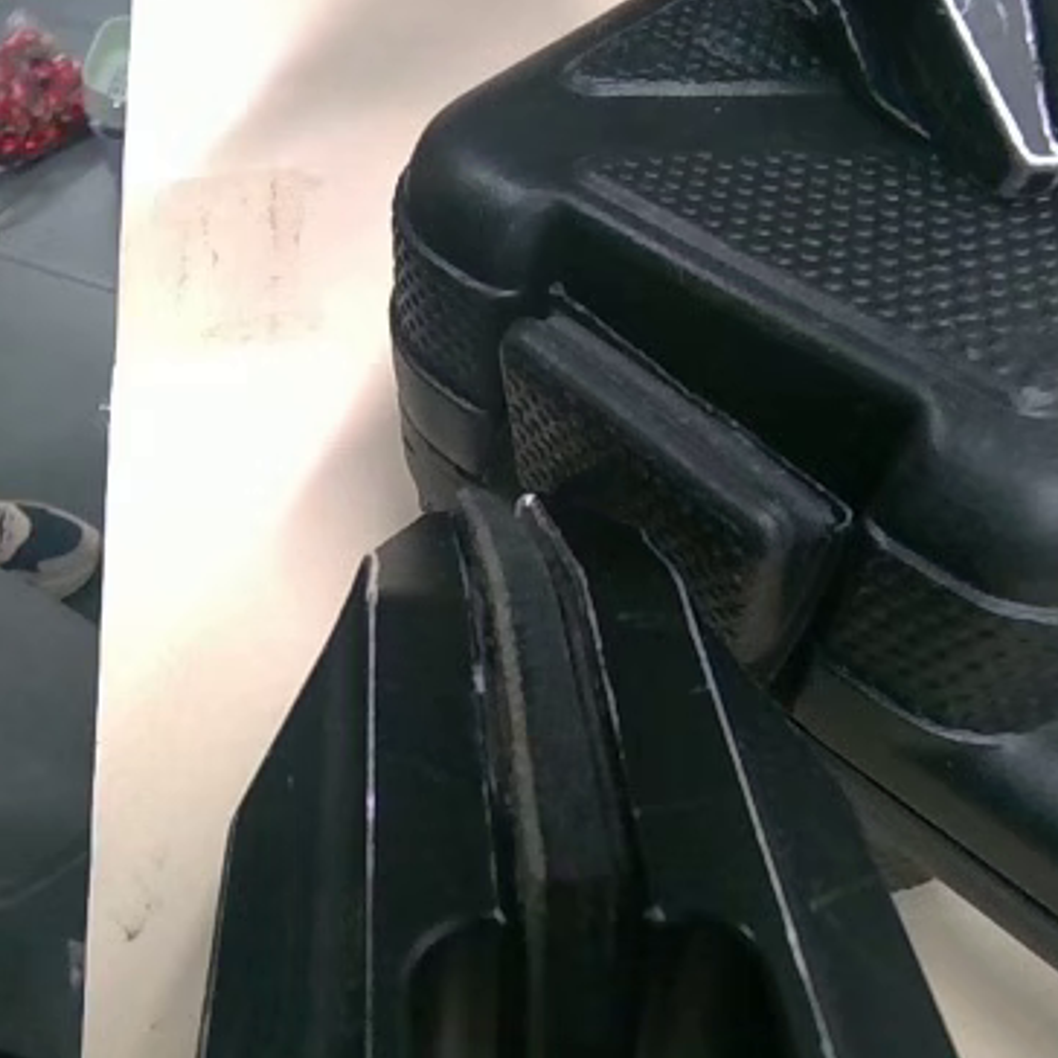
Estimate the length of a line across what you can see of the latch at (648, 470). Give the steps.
True size ≈ 3.3 cm
Edge pixels: (500, 351), (815, 604)
Apparent size = √((815 − 500)² + (604 − 351)²) = 404 px
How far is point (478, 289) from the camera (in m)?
0.096
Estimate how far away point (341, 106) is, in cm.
21.8
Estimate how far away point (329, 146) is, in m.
0.209
